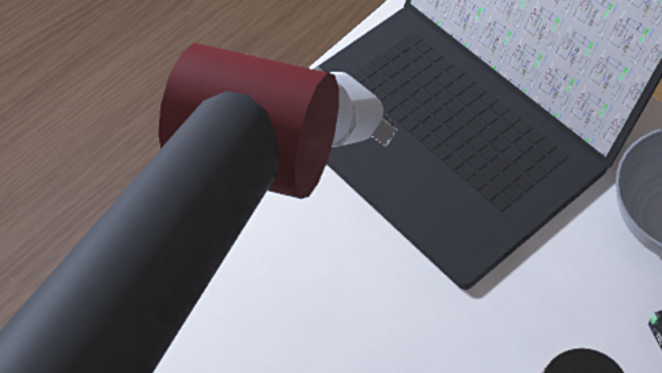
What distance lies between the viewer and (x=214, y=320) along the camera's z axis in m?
1.049

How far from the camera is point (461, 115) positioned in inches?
45.71

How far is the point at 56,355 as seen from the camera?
0.425 m

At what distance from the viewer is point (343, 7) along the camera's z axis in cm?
238.6

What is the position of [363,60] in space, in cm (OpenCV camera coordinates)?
(4.1, -15.6, 122.0)

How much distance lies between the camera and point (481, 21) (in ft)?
3.872

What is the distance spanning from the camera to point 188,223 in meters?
0.530

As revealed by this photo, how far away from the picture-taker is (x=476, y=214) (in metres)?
1.084

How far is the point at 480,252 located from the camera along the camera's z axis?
105.6 centimetres

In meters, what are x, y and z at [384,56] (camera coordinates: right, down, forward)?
(0.066, -0.161, 1.221)

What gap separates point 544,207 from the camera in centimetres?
108.2

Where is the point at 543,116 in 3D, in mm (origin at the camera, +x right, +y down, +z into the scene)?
(252, -83, 1153)
